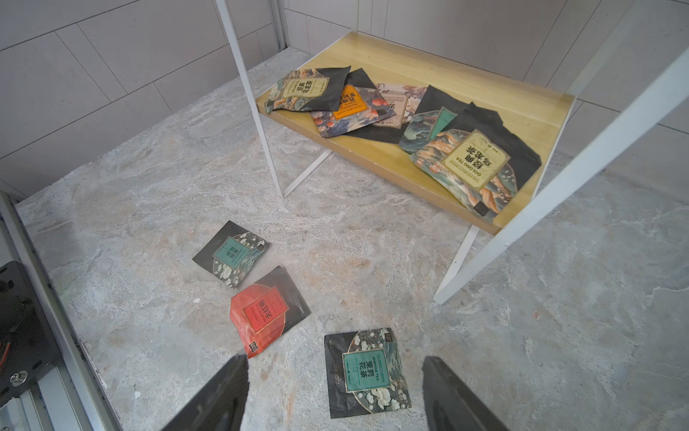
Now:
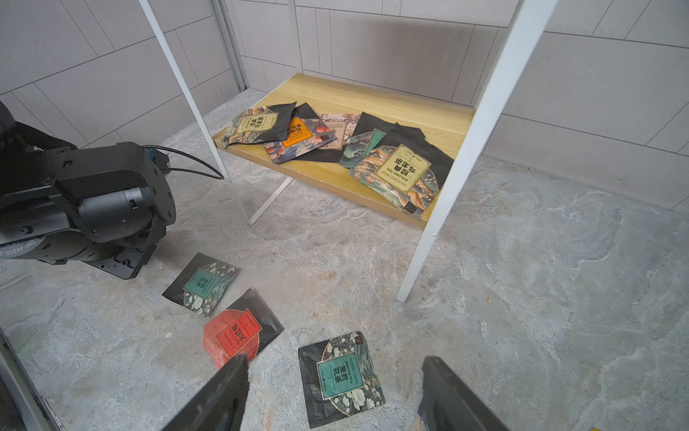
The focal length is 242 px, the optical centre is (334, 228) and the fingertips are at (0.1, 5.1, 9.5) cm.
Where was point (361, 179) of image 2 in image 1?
[424, 167]
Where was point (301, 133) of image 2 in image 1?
[355, 105]
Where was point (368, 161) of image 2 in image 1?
[434, 146]
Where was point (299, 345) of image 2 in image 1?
[325, 332]
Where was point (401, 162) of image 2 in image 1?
[474, 152]
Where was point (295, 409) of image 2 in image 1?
[317, 396]
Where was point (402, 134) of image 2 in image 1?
[478, 118]
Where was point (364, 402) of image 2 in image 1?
[388, 402]
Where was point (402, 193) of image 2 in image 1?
[473, 189]
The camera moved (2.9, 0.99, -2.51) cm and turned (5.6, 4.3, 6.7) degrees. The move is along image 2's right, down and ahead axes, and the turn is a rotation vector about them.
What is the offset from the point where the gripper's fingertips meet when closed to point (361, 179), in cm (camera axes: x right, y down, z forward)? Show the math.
Match in image 1: (424, 167)
Lens distortion: small
Corrected for the turn = (424, 167) rotated by (-5.6, -4.3, -6.7) degrees = (396, 184)
Shift in x = 396 − 361 = 35 px
Pixels from centre = 396 − 334 = 62 px
Depth = (focal length × move right − pixels from centre × move ahead) ÷ shift = (242 × 2.9 − 62 × (-2.51)) ÷ 35 = (701.8 − (-155.62)) ÷ 35 = 857.42 ÷ 35 = 24.5 cm
Right of the camera ≈ 2.8 cm
Down from the camera ≈ -4.6 cm
Offset = (right, down, depth) − fingertips = (2.8, -4.6, 24.5) − (0.1, 5.1, 9.5) = (2.7, -9.7, 15.0) cm
Would the fingertips close on that exact spot? no
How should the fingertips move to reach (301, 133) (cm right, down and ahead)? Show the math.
Match in image 1: (355, 105)
Lens distortion: small
Corrected for the turn = (355, 105) rotated by (-5.6, -4.3, -6.7) degrees = (324, 133)
Shift in x = 324 − 301 = 23 px
Pixels from centre = 324 − 334 = -10 px
Depth = (focal length × move right − pixels from centre × move ahead) ÷ shift = (242 × 2.9 − (-10) × (-2.51)) ÷ 23 = (701.8 − 25.1) ÷ 23 = 676.7 ÷ 23 = 29.4 cm
Right of the camera ≈ -3.9 cm
Down from the camera ≈ -10.7 cm
Offset = (right, down, depth) − fingertips = (-3.9, -10.7, 29.4) − (0.1, 5.1, 9.5) = (-4.0, -15.8, 19.9) cm
Would the fingertips close on that exact spot? no
